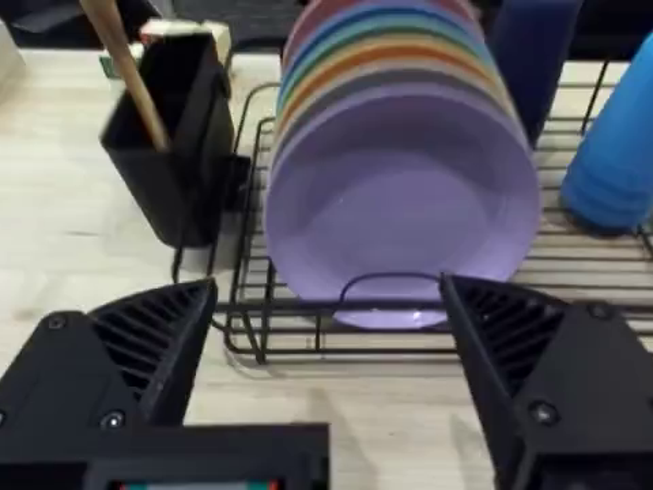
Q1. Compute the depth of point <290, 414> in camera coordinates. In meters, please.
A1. 0.331 m

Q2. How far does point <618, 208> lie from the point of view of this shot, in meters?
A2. 0.399 m

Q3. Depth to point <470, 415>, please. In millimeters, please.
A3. 332 mm

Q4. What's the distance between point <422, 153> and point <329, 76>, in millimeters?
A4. 75 mm

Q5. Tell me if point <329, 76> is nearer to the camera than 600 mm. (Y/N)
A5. Y

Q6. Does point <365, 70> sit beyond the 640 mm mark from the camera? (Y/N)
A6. N

